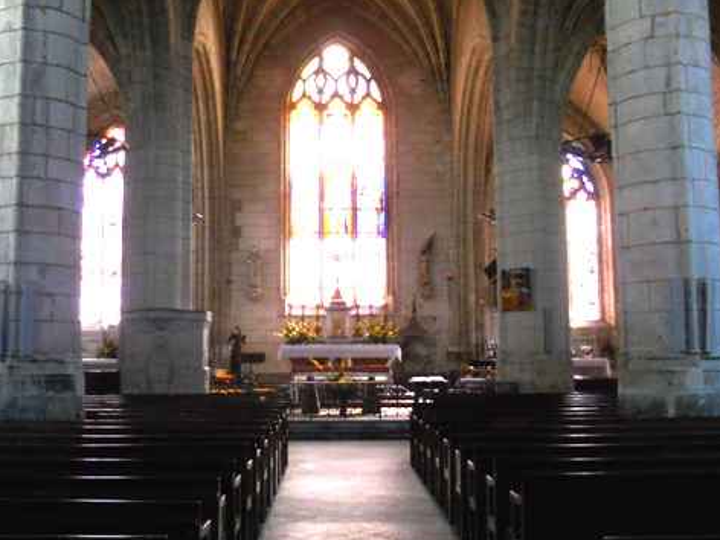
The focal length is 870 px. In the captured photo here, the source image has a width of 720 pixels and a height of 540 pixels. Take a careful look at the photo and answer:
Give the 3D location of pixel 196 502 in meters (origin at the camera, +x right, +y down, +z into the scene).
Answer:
(-0.69, 0.98, 3.66)

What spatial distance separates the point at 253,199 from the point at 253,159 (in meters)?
1.30

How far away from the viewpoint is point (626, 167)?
35.8 ft

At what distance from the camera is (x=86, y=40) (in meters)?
10.2

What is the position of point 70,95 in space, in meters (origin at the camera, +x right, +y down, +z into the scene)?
(-3.36, -2.03, 9.97)

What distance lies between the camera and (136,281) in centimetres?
1638

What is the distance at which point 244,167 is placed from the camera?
92.5 ft

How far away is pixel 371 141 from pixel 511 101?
12.0 meters

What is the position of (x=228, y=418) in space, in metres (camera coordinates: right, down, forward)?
(-1.33, 1.49, 8.74)

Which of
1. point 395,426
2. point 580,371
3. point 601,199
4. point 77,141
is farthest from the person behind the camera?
point 601,199

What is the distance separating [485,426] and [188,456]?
12.0ft

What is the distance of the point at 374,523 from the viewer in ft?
25.7

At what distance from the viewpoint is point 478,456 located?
6.12 metres

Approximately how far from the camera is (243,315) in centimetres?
2762

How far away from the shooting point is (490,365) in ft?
72.6

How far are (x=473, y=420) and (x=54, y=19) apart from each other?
6.49 meters

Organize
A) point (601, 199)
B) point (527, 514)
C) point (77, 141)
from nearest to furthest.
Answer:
point (527, 514), point (77, 141), point (601, 199)

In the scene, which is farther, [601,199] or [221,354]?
[601,199]

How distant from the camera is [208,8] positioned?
958 inches

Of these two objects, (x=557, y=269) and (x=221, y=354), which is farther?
(x=221, y=354)

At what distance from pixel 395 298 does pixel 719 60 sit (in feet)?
38.7

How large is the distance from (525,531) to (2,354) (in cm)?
668

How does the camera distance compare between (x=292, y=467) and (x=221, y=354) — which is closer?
(x=292, y=467)
